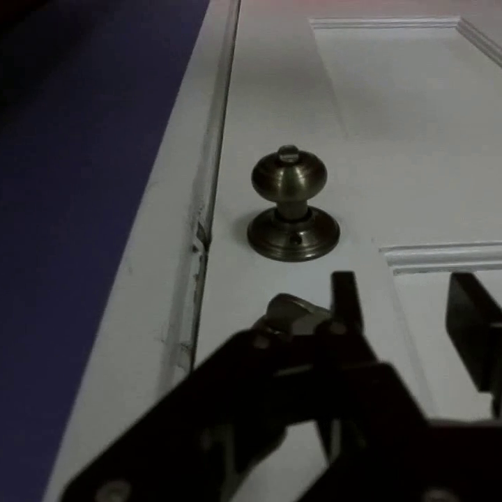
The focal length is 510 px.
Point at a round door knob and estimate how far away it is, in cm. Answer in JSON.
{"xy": [293, 231], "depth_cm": 36.4}
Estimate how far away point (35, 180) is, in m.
0.46
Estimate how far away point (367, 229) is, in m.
0.39
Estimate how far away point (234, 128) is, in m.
0.54
